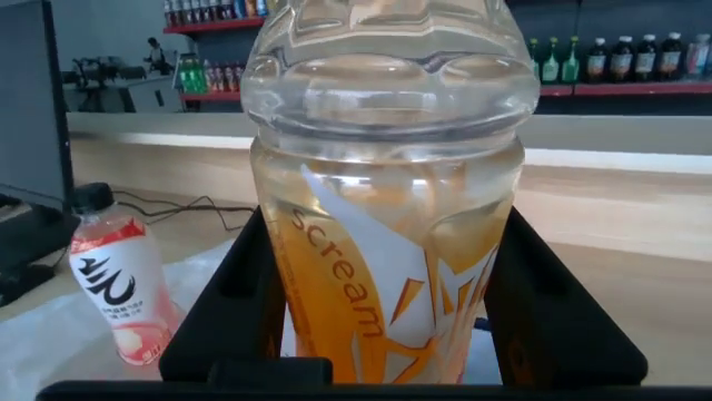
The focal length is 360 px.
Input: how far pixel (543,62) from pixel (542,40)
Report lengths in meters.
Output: 0.15 m.
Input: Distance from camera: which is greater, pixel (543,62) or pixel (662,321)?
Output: Pixel (543,62).
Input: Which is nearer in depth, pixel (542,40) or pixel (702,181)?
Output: Pixel (702,181).
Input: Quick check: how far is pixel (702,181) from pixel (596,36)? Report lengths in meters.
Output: 1.52 m.
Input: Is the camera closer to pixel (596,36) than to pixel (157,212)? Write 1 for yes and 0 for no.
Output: 0
